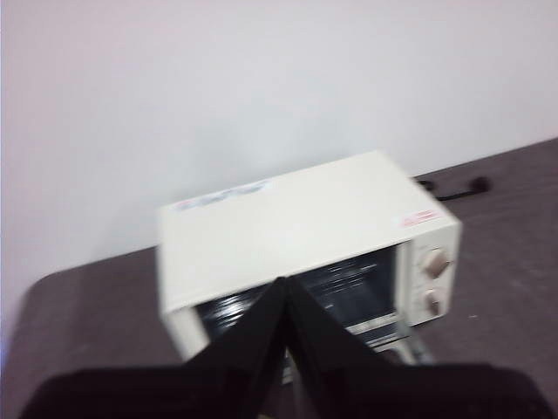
* **the oven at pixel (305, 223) z distance from camera:** 0.52 meters
* **required lateral move for the oven:** right
